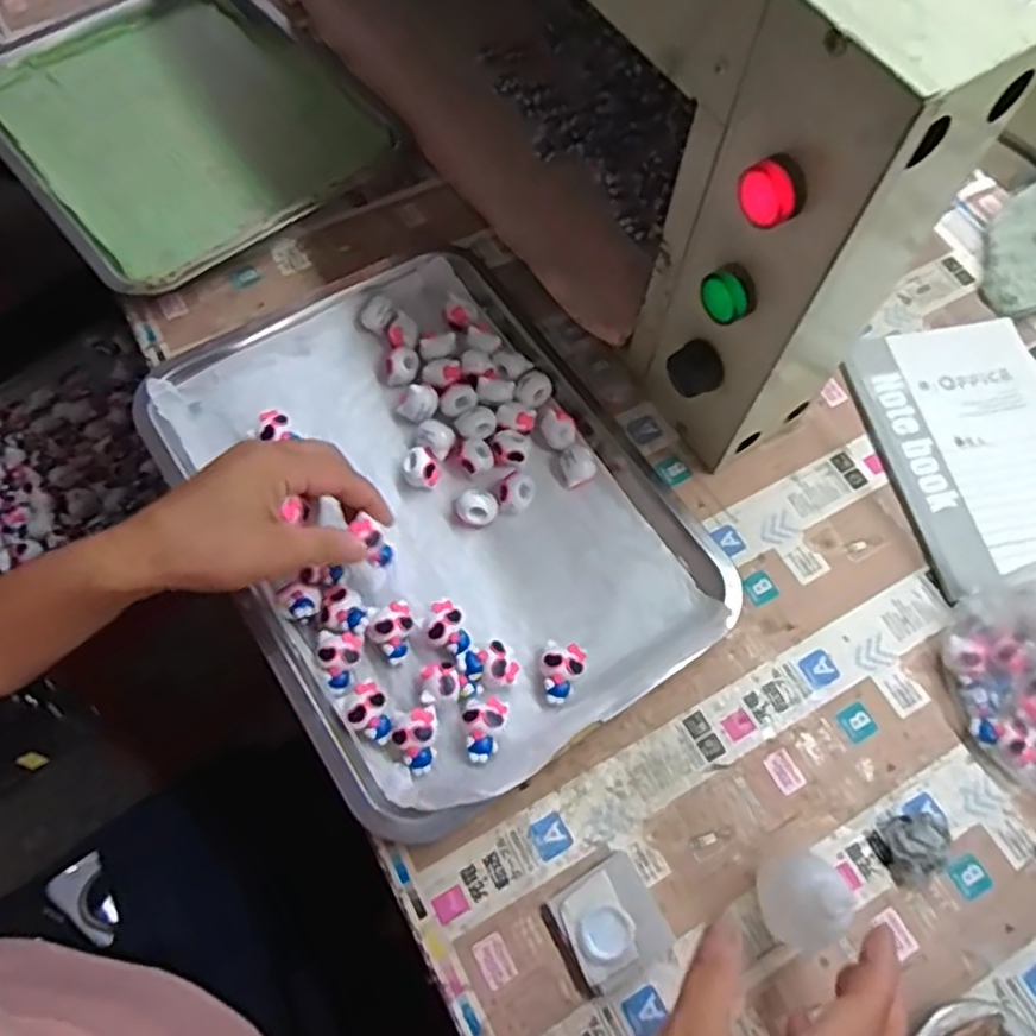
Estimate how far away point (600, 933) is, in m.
0.406
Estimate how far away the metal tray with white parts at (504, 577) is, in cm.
50.2
